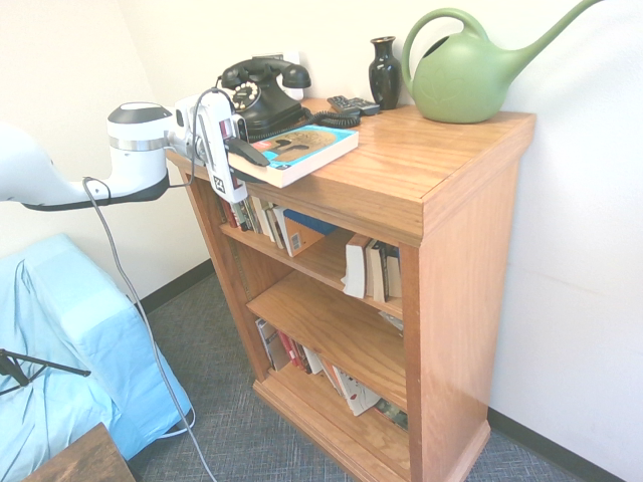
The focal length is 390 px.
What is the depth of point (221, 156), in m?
0.688
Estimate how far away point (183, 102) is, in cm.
67.7
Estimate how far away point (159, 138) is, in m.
0.723
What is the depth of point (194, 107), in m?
0.660
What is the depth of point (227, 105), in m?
0.652
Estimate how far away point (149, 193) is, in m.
0.746
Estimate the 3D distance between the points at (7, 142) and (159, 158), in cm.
24.3
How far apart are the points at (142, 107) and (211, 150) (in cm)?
14.1
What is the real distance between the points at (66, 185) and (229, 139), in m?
0.262
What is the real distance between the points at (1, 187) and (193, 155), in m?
0.290
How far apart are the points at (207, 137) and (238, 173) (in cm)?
8.3
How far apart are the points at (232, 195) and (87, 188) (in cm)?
23.9
